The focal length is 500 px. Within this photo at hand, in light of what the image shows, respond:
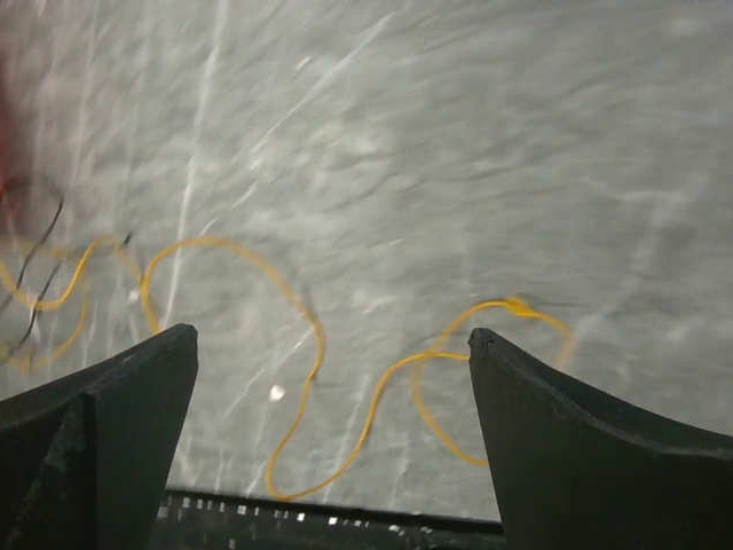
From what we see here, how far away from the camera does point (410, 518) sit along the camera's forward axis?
0.951 feet

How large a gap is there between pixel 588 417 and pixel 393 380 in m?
0.196

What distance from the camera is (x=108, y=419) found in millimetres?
92

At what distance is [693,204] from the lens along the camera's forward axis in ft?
0.709

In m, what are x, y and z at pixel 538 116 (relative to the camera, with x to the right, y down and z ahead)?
(0.076, -0.070, 0.222)

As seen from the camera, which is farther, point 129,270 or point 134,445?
point 129,270

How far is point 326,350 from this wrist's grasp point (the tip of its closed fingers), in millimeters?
130

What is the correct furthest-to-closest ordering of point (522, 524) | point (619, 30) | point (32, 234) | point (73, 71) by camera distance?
point (32, 234), point (73, 71), point (619, 30), point (522, 524)

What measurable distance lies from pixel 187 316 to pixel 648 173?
252mm

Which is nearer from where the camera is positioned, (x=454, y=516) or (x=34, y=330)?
(x=454, y=516)

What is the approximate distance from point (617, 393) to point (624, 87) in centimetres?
14.1

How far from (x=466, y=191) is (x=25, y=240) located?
0.911 ft

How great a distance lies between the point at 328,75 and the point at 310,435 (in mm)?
200

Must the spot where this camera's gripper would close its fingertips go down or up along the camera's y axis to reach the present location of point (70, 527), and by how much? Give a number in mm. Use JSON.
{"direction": "down", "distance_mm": 24}

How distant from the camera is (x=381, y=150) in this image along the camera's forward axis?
242mm

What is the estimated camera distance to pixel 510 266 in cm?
24.1

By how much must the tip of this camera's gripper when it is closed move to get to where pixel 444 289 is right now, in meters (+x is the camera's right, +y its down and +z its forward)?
(0.050, -0.011, 0.103)

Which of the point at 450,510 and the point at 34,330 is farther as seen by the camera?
the point at 34,330

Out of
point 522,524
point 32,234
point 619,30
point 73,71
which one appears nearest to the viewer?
point 522,524

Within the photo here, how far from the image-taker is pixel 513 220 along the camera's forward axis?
9.28 inches

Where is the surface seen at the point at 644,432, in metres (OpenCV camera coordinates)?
(0.039, 0.022, 0.071)

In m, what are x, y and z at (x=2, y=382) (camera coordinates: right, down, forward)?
(-0.263, 0.077, 0.348)

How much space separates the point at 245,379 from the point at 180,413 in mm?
166

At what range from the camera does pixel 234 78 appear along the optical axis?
25.1 cm

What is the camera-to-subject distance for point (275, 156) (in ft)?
0.840

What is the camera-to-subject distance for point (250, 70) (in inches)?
9.78

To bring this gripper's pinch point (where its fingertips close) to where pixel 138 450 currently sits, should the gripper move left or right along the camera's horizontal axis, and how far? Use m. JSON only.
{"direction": "left", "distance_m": 0.039}
